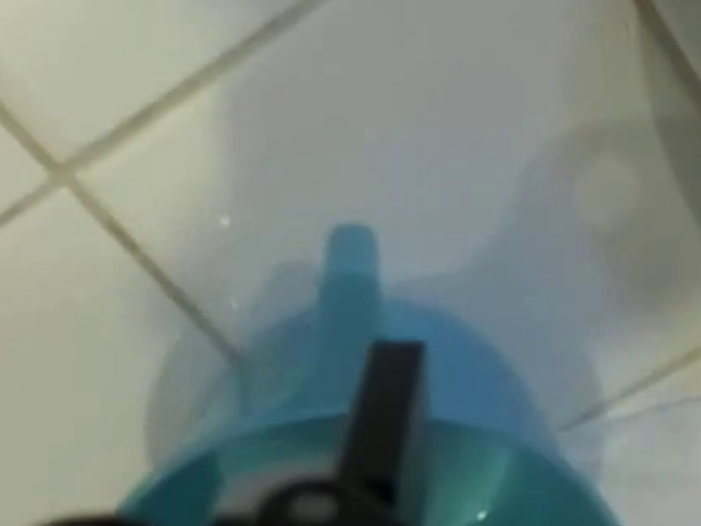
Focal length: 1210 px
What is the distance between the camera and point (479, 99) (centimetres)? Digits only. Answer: 23.7
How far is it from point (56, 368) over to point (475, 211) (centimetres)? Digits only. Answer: 9.5
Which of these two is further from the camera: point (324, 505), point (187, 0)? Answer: point (187, 0)
